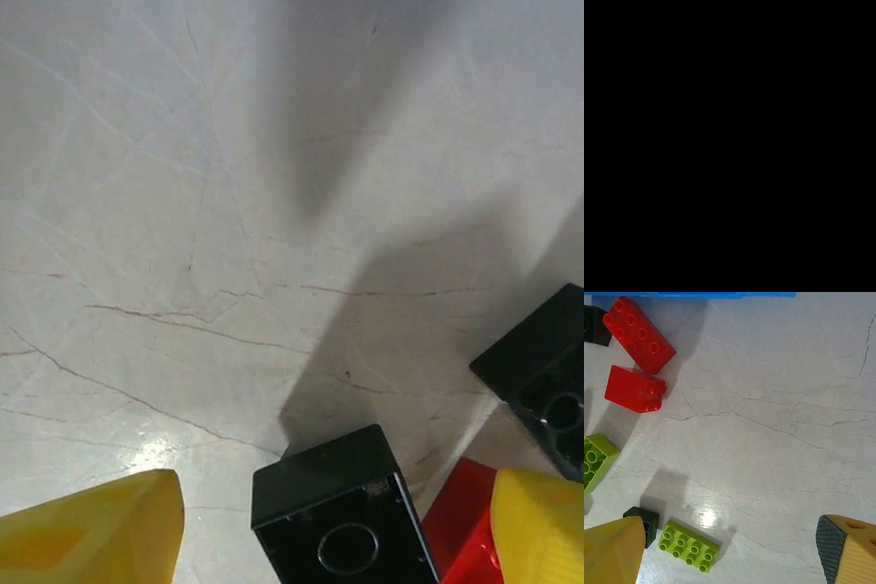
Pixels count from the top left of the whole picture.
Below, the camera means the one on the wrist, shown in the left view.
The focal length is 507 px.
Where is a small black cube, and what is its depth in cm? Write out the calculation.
Position in the image: (338, 538)
Endpoints: (268, 557), (411, 502)
Size in pixels = sqrt((411 - 268)**2 + (557 - 502)**2) = 153 px
Actual size ~ 3.1 cm
Depth = focal length * actual size / size in pixels = 507 * 3.1 / 153 = 10.3 cm
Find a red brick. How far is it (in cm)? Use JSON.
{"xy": [458, 562], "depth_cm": 11.3}
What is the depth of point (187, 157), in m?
0.102
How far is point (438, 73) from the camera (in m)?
0.104
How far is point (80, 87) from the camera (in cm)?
9.7
